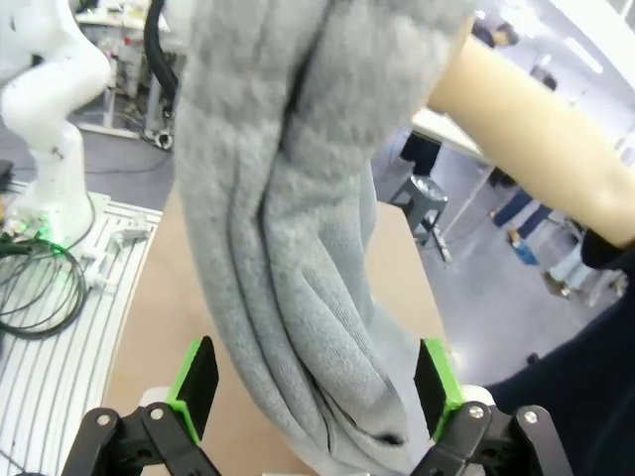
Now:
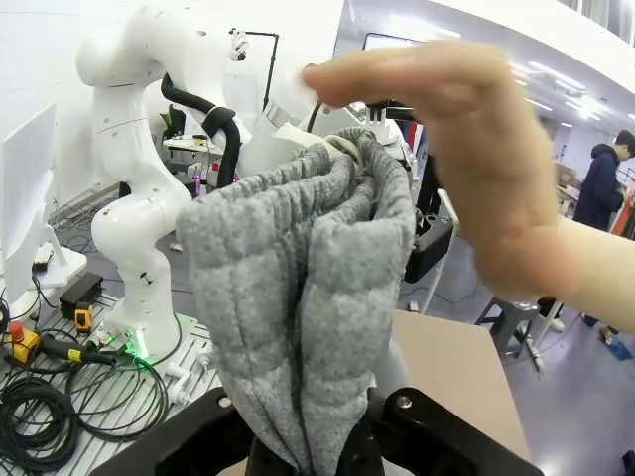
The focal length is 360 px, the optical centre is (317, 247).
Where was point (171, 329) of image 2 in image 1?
[84, 210]
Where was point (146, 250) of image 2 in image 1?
[57, 122]
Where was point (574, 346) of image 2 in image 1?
[481, 243]
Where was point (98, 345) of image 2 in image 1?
[13, 235]
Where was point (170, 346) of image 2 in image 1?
[84, 227]
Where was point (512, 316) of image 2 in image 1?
[421, 204]
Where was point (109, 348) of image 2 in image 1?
[24, 237]
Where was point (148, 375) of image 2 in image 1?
[64, 260]
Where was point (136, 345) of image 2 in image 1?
[50, 229]
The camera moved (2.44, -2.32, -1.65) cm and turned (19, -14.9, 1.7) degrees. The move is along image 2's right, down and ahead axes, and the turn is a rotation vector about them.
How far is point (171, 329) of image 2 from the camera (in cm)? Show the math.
Same point in image 1: (84, 210)
Lens distortion: too large to triangulate
Depth by eye ≈ 80.3 cm
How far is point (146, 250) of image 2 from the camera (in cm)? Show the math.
Same point in image 1: (57, 122)
Lens distortion: too large to triangulate
Depth by eye ≈ 65.8 cm
